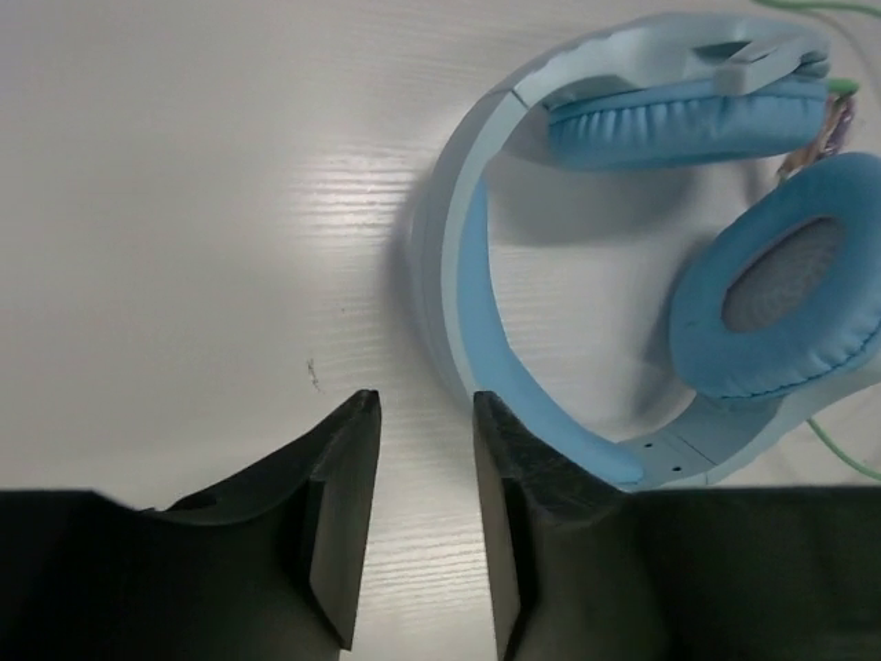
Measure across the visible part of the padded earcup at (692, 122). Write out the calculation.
Real size: about 10.1 cm
Edges: (548, 139), (823, 108)
Apparent size = sqrt((823 - 548)^2 + (139 - 108)^2) = 277 px
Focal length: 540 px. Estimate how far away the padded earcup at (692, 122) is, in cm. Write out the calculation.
Distance from the camera = focal length * real size / apparent size = 540 * 10.1 / 277 = 19.7 cm
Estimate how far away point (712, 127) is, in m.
0.187
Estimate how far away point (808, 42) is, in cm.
17.9
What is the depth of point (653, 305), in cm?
27.5
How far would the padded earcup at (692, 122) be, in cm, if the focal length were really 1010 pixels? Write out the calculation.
Distance from the camera = focal length * real size / apparent size = 1010 * 10.1 / 277 = 36.8 cm
